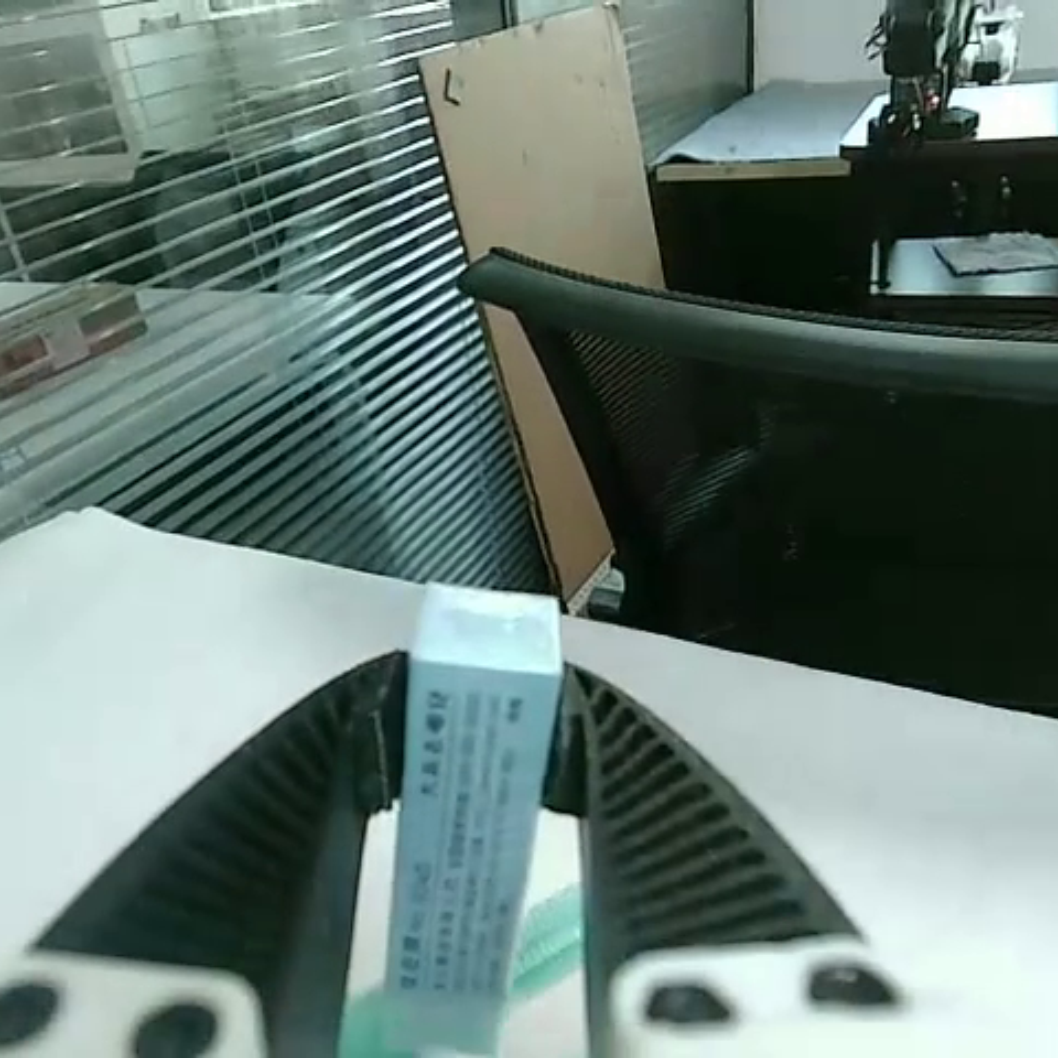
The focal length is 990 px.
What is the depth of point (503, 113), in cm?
105.3
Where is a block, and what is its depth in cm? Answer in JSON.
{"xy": [474, 827], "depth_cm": 13.5}
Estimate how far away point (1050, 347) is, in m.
0.36
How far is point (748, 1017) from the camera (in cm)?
7.5
